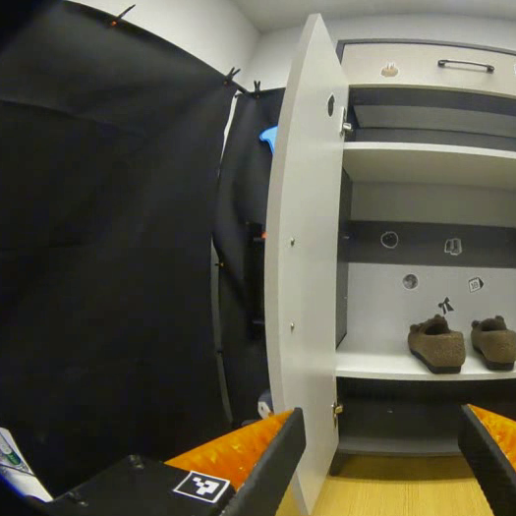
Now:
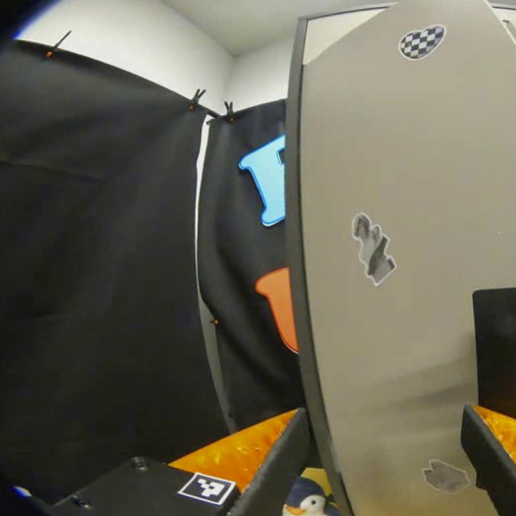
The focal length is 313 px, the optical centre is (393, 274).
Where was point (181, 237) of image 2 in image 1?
[204, 193]
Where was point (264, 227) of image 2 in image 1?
hidden
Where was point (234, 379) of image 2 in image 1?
[228, 314]
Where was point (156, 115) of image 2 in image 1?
[197, 87]
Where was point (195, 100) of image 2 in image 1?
[229, 77]
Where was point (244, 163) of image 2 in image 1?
[264, 135]
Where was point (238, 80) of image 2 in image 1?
[263, 56]
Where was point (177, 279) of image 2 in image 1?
[196, 227]
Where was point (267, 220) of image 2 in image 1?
hidden
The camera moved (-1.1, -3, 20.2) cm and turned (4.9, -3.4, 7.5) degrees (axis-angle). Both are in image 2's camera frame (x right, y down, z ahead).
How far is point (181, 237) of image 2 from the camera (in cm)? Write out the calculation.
In image 1: (204, 193)
Lens distortion: too large to triangulate
Estimated depth ≈ 73.1 cm
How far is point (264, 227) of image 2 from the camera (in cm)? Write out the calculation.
In image 1: hidden, so can't triangulate
Estimated depth ≈ 86.1 cm
